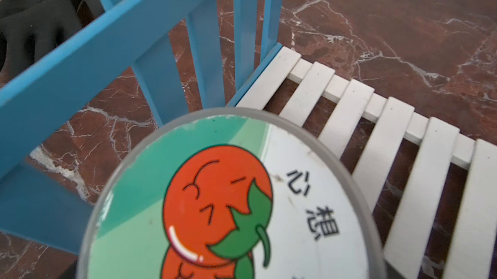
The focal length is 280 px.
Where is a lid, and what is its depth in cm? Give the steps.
Location: (233, 247)
Edge pixels: (89, 225), (373, 225)
Apparent size = 373 - 89 = 284 px
Real size ≈ 7.4 cm
Depth = focal length · real size / apparent size = 280 · 7.4 / 284 = 7.3 cm
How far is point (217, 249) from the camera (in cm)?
6.9
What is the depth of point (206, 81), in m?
0.18
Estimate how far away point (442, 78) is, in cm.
25.2
